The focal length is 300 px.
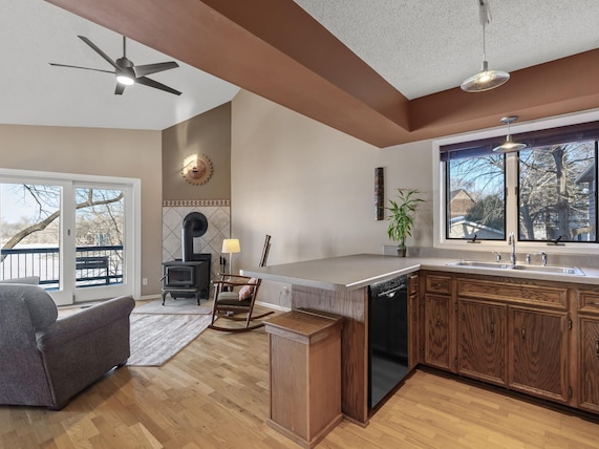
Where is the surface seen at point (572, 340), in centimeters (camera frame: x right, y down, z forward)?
(184, 78, 198)

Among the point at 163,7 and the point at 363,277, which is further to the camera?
the point at 363,277

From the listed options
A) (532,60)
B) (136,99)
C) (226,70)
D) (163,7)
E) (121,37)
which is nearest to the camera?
(163,7)

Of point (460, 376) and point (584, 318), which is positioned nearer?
point (584, 318)

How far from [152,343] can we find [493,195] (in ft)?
12.8

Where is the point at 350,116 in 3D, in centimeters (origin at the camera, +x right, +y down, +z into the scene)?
(44, -92, 255)

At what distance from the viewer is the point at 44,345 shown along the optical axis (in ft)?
6.55

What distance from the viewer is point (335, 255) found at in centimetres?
403

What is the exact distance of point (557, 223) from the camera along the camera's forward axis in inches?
104

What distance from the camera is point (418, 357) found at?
8.57ft

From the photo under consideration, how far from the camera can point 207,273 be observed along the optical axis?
5262 mm

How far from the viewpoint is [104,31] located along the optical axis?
9.94ft

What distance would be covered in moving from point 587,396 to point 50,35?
5298mm

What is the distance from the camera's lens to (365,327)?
6.29 feet

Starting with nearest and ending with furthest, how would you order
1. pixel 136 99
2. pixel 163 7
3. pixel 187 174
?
pixel 163 7 → pixel 136 99 → pixel 187 174

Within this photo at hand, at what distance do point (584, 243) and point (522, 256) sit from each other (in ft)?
1.45

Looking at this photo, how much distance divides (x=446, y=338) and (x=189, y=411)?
6.78 feet

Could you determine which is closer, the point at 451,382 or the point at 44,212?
the point at 451,382

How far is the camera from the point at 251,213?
17.0 feet

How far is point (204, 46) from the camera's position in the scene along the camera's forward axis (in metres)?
1.56

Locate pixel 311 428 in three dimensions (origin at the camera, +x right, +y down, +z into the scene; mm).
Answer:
(68, 1186, 1748)

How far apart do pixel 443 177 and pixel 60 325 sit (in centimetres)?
360

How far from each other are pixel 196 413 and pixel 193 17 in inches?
91.9
